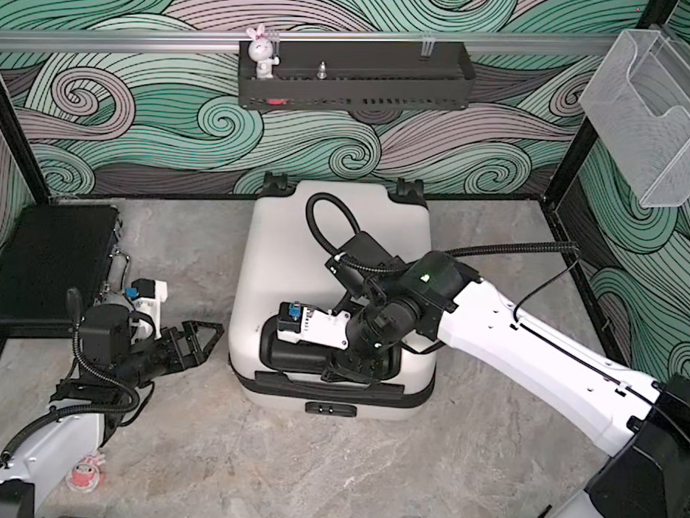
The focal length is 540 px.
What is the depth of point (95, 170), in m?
1.22
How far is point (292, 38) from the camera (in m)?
0.97
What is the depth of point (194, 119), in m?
1.13
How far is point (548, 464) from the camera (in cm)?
85.2
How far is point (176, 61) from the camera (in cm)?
102.9
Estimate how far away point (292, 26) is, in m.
0.97
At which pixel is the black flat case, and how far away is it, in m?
(52, 271), 1.067 m
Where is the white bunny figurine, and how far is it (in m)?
(260, 49), 0.896 m
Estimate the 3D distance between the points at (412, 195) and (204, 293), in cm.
44.4
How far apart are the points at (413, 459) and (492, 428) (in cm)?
14.9
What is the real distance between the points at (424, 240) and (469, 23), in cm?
41.3
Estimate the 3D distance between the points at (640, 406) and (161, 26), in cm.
89.2
